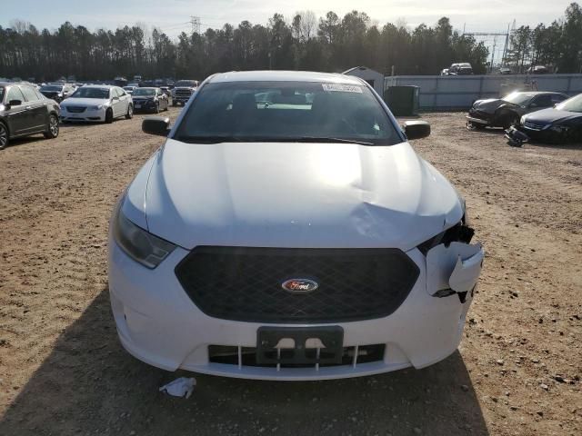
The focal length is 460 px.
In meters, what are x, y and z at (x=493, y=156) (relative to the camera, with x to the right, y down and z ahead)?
(4.79, -1.45, 10.94)

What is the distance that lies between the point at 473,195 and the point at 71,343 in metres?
5.95

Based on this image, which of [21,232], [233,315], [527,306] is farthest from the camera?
[21,232]

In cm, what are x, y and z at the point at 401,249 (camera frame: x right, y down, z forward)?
(50, 14, 210)

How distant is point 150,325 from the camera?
2133 millimetres

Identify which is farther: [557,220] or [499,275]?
[557,220]

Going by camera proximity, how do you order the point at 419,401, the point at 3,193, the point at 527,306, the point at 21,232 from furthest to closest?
the point at 3,193 → the point at 21,232 → the point at 527,306 → the point at 419,401

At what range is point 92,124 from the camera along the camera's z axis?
58.7 feet

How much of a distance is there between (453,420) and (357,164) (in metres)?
1.46

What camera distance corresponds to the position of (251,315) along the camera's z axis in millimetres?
2031

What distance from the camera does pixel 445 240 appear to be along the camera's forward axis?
227 cm

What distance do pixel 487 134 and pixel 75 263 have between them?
48.8ft

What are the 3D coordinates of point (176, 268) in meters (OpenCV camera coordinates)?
(-0.51, 0.23, 2.07)

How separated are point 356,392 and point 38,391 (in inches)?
67.1

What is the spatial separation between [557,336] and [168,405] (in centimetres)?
254

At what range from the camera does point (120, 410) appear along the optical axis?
2342 mm

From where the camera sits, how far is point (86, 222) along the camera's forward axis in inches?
210

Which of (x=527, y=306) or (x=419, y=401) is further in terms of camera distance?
(x=527, y=306)

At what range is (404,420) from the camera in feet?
7.57

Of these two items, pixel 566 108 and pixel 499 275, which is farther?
pixel 566 108

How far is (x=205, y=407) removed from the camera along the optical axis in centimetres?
235

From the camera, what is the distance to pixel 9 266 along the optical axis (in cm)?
404

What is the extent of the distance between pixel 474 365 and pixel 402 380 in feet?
1.68
